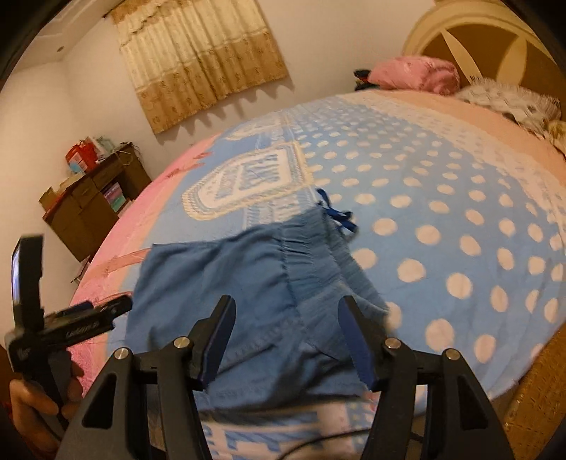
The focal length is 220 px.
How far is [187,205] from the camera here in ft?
1.589

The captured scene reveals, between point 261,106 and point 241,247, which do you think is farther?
point 261,106

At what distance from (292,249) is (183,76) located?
2.296 m

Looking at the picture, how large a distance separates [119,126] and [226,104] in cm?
131.0

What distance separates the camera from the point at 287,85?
5.725ft

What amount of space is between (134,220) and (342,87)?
87.34 inches

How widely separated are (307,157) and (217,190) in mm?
228

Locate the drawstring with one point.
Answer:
(335,213)

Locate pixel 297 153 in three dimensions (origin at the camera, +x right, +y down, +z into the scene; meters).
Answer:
(0.031, -0.227, 0.516)

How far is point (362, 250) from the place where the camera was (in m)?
0.235

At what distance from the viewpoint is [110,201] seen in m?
1.517

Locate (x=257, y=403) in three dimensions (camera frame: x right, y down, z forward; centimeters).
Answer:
(-2.3, 13.2, 14.3)

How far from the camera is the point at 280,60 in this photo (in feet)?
4.984

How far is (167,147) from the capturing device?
200.4cm

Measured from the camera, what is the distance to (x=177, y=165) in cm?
81.2

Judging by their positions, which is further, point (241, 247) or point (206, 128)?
point (206, 128)

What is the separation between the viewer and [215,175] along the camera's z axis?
57.7cm

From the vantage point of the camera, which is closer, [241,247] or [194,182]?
[241,247]
